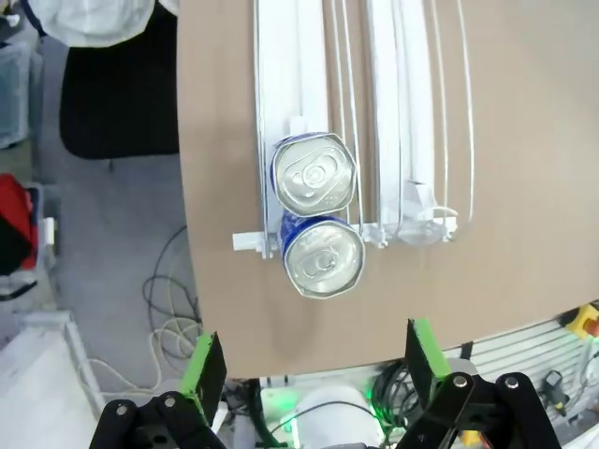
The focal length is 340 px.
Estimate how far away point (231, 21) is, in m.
0.284
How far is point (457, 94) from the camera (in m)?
0.332
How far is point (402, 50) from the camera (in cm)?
30.9
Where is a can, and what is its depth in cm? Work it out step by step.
Position in the image: (313, 166)
Edges: (271, 182), (355, 166)
Size in pixels = sqrt((355 - 271)^2 + (182 - 166)^2) = 86 px
Real size: about 5.1 cm
Depth = focal length * real size / size in pixels = 340 * 5.1 / 86 = 20.2 cm
